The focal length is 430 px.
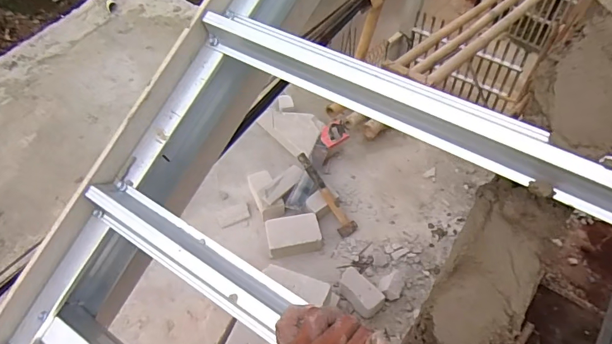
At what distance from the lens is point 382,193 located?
1.866 metres

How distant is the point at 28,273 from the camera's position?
50.7 cm

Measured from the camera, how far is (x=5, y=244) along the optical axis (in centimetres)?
172.1

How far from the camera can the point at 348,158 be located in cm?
200.8

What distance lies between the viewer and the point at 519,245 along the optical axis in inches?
16.15

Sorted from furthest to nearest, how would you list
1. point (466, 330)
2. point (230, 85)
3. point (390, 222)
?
point (390, 222), point (230, 85), point (466, 330)

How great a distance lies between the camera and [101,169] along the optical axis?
51.6 cm

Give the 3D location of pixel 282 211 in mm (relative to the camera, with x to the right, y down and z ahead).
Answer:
(-93, 161, 1750)

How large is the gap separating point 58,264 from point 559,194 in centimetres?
55.3

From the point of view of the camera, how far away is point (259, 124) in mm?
2058

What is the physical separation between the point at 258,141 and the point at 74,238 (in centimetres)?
149.8

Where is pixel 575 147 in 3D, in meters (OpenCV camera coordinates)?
(0.232, -0.021, 0.373)

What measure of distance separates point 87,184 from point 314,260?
1.217m

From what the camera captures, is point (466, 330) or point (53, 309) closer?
point (466, 330)

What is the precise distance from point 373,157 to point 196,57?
1.566 meters

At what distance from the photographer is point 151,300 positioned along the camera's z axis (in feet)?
5.068

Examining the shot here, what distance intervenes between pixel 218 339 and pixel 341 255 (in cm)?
58.1

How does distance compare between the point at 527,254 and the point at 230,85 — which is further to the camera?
the point at 230,85

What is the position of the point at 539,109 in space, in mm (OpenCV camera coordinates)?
(222, -60, 412)

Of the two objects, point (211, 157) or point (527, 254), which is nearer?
point (527, 254)

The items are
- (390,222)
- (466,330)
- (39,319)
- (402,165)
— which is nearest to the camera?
(466,330)

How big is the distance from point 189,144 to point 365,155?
1501 mm

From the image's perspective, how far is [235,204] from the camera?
186.0cm
